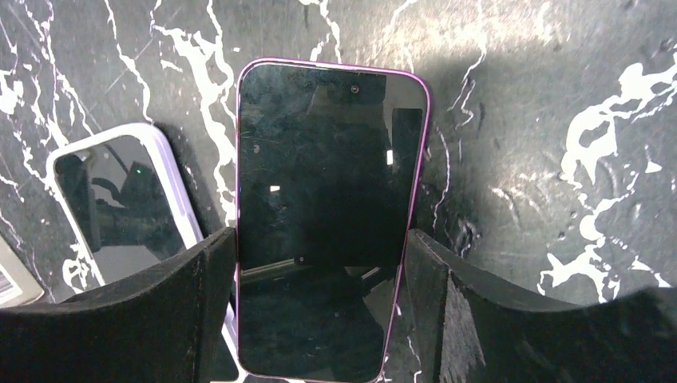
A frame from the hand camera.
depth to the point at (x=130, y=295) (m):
0.07
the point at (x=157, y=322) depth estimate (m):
0.08
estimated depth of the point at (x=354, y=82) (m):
0.13
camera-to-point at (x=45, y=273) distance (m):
0.23
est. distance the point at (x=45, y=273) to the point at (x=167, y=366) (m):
0.21
